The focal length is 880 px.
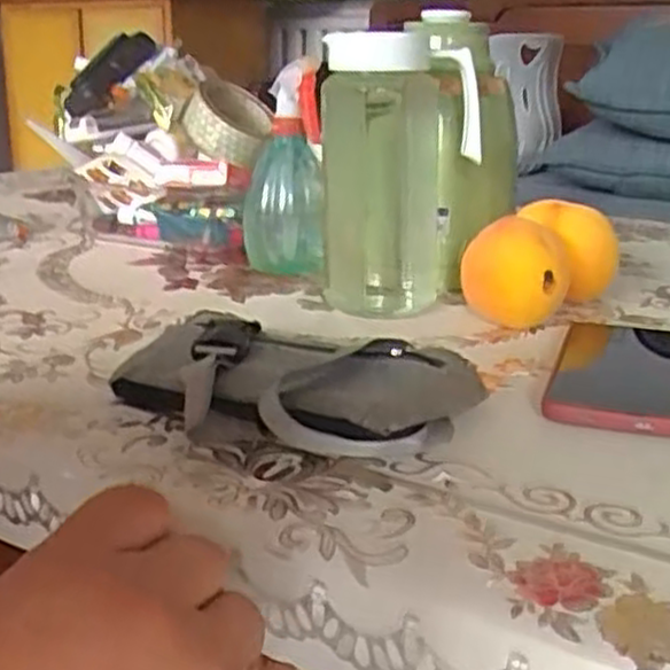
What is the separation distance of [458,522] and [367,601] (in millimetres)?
59

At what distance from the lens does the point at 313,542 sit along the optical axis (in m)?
0.369

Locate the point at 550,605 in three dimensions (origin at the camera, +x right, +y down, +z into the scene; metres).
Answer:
(0.079, 0.099, 0.324)

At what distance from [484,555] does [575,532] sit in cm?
4.6

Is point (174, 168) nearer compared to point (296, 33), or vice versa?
point (174, 168)

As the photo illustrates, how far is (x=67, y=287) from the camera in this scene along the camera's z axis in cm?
73.8

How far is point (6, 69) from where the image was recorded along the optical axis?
2270mm

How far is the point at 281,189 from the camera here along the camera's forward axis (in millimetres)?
777

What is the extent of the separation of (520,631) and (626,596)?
46 mm

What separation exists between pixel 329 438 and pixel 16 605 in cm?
23.3

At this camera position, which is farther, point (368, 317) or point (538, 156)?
point (538, 156)

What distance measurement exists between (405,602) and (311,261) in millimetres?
493

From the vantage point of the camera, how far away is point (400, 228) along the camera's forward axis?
2.368ft

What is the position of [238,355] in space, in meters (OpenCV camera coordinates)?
(-0.055, 0.011, 0.508)

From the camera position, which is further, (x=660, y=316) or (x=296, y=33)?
(x=296, y=33)

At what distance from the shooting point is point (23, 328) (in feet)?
2.102

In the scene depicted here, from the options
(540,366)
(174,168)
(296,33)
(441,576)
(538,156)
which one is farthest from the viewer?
(296,33)

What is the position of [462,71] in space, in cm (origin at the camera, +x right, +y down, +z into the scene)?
(9.3, -19.2, 62.5)

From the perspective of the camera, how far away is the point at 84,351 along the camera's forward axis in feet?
1.903

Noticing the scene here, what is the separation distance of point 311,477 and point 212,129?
0.461m

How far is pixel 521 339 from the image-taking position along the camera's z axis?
597mm

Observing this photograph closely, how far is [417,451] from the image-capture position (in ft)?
1.434

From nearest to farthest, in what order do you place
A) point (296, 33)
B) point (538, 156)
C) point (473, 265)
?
1. point (473, 265)
2. point (538, 156)
3. point (296, 33)
